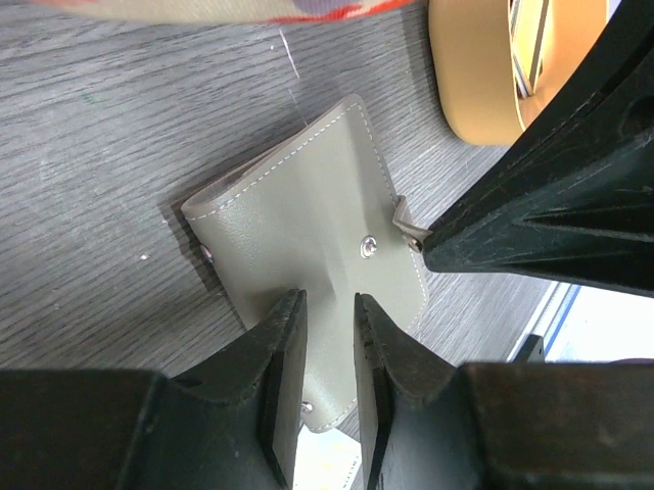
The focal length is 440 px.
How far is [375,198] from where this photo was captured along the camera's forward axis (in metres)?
0.168

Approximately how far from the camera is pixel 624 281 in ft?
0.435

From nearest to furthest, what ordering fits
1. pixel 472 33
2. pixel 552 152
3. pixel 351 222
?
1. pixel 552 152
2. pixel 351 222
3. pixel 472 33

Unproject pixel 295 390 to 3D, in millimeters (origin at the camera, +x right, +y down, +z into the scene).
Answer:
(-8, 37, 112)

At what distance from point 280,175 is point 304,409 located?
0.288 ft

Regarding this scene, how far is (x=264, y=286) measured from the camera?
5.46 inches

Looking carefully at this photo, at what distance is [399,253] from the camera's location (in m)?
0.183

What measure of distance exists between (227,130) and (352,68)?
0.068 m

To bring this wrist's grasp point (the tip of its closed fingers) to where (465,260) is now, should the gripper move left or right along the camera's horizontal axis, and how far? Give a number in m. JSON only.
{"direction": "right", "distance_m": 0.047}

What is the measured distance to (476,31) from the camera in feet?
0.636

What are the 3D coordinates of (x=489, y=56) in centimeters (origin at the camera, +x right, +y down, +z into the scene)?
(7.3, -8.4, 19.5)

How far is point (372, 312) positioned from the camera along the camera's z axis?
117 millimetres

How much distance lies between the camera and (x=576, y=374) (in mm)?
33

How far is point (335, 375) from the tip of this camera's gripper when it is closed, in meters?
0.037

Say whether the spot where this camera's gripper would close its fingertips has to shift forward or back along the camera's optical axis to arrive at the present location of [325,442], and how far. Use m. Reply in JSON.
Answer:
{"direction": "forward", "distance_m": 0.043}

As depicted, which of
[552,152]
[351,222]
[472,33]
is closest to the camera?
[552,152]

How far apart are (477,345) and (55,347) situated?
0.269 m

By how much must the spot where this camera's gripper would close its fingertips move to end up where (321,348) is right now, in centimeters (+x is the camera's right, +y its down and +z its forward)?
(-0.2, 1.9, 1.1)

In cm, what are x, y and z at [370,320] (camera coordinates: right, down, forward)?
(1.1, 1.9, 11.0)

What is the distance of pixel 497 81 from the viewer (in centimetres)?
20.0

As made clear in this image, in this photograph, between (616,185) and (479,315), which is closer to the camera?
(616,185)

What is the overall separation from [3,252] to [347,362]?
11.8 centimetres

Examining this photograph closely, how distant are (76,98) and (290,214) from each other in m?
0.065

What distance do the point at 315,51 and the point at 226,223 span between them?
0.261 feet

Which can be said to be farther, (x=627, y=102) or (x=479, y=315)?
(x=479, y=315)

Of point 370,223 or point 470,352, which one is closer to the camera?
point 370,223

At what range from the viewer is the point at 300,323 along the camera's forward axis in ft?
0.412
